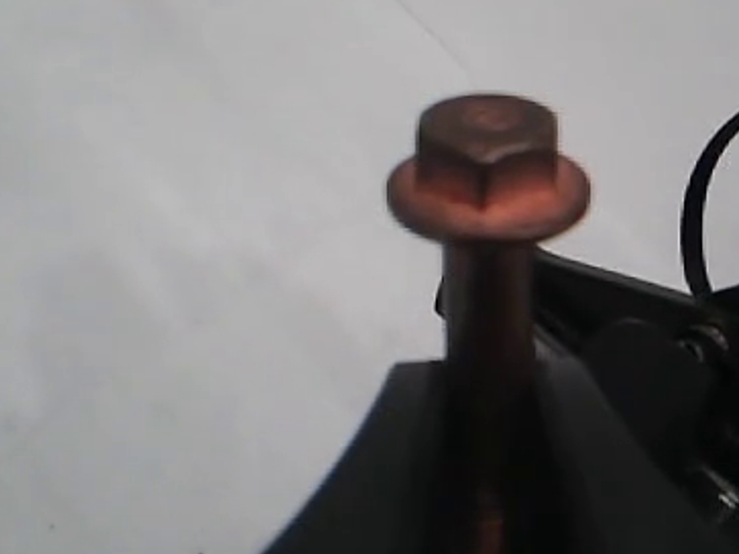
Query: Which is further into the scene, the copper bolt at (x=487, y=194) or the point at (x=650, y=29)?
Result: point at (x=650, y=29)
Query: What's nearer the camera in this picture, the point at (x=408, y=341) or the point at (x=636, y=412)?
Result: point at (x=636, y=412)
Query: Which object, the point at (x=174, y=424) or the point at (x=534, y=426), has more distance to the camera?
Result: point at (x=174, y=424)
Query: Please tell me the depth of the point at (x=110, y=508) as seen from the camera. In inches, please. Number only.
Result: 13.9
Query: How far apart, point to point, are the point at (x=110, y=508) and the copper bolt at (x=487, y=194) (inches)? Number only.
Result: 11.4
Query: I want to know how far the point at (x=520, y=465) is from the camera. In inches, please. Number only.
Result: 4.3
